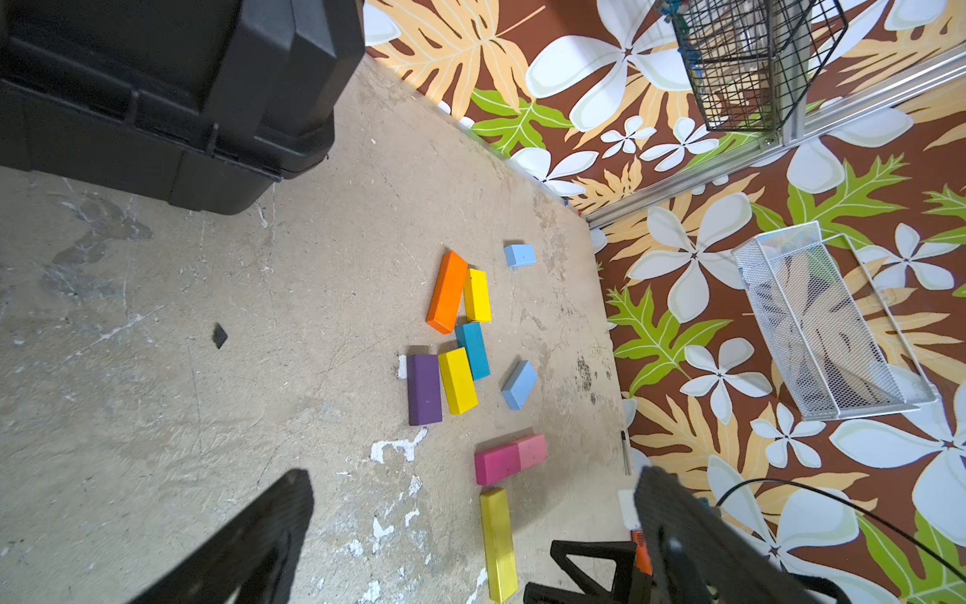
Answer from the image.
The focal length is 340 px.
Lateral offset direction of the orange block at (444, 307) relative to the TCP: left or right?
Left, judging by the image.

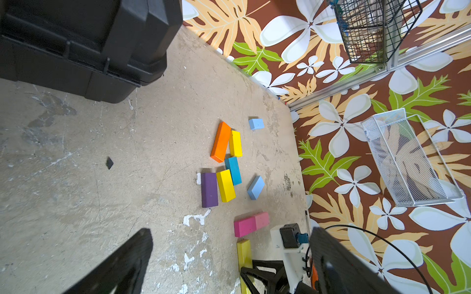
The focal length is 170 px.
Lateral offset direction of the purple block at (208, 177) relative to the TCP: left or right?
Left, judging by the image.

